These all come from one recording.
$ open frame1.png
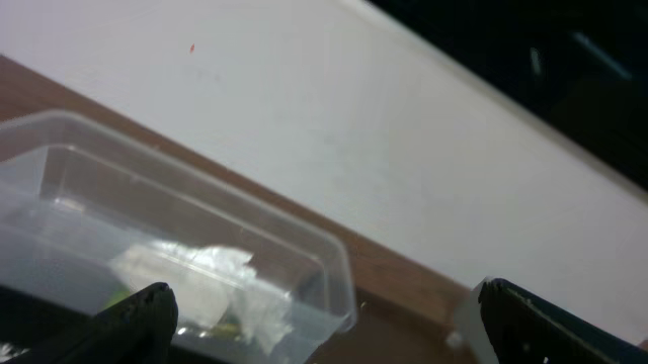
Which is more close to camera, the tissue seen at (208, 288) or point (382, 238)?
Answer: The tissue seen at (208, 288) is nearer.
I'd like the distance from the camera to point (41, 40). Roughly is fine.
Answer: The camera is 53 centimeters from point (41, 40).
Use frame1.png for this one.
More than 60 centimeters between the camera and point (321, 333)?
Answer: No.
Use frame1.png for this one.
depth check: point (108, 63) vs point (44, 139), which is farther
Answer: It's point (108, 63).
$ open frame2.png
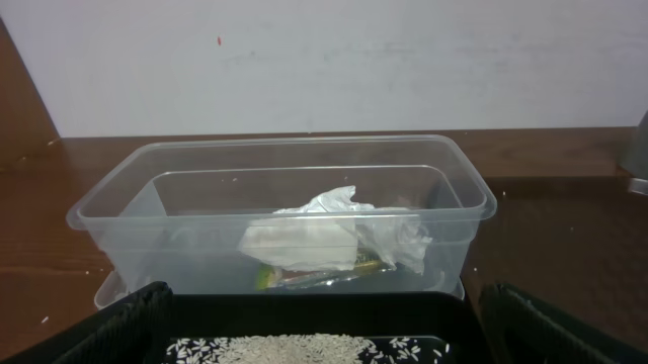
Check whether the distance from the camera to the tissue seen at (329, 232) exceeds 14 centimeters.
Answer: Yes.
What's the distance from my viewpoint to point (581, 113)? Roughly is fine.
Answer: 60 centimeters, roughly.
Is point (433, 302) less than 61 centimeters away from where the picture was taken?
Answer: Yes.
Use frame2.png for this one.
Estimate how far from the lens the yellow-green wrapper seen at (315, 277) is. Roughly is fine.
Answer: Estimated at 27 centimeters.
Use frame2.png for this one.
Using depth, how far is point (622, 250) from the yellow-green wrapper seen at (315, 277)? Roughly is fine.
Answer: It's about 31 centimeters.
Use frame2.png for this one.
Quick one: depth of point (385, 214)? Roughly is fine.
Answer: The depth is 23 centimeters.
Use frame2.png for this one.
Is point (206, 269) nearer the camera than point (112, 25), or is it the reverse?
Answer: Point (206, 269) is the nearer one.
